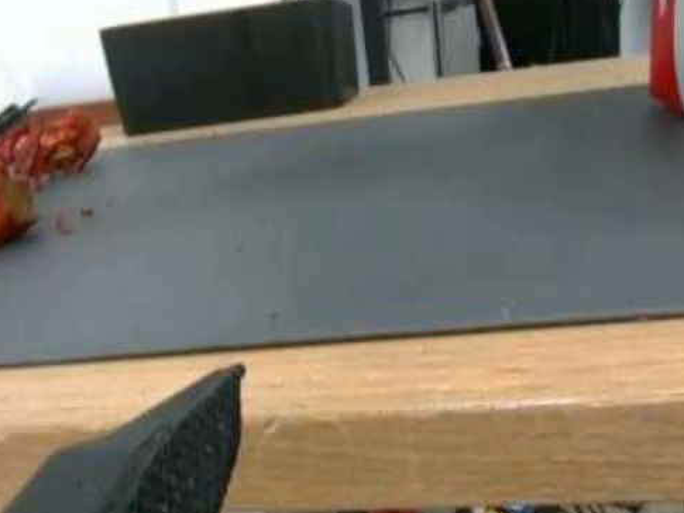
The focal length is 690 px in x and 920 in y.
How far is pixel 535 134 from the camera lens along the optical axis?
1.330 feet

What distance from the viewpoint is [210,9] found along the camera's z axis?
73.9cm

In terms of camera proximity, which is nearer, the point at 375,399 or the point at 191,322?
the point at 375,399

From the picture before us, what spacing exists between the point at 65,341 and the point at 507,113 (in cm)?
34.9

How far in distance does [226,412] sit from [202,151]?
465 millimetres

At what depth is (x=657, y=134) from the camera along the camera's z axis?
346 millimetres

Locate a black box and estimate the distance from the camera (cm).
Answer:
(229, 58), 70.0 cm

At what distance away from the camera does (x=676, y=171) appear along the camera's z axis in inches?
10.95

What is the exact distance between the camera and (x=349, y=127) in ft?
1.81

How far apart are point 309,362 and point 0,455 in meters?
0.08

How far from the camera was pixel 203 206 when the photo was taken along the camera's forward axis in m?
0.39

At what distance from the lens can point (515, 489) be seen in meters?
0.15

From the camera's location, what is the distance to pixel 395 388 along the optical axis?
0.17 metres

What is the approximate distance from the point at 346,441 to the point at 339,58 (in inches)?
22.10

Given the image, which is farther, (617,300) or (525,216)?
(525,216)

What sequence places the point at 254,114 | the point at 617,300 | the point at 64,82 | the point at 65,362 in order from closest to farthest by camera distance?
1. the point at 617,300
2. the point at 65,362
3. the point at 254,114
4. the point at 64,82

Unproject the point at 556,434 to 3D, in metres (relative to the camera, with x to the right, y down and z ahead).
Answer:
(0.047, 0.030, 0.144)

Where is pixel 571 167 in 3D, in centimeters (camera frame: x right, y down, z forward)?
(11.0, -3.3, 31.8)
